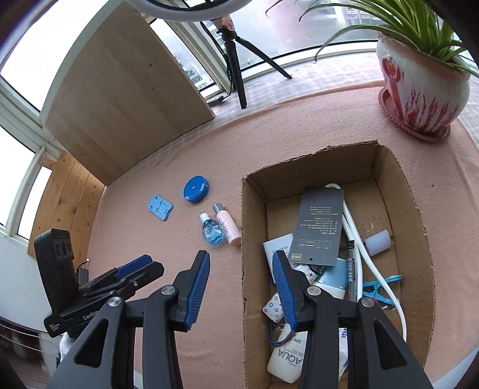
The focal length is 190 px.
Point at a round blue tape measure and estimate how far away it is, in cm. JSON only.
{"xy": [196, 189], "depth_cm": 31.3}
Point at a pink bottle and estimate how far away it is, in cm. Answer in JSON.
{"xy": [228, 225], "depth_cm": 24.6}
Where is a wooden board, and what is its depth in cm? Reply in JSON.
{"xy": [120, 96], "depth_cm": 33.5}
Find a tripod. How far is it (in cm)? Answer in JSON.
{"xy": [236, 60], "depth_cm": 29.2}
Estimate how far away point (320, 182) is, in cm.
20.8
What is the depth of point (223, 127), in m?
0.366
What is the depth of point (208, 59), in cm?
34.2
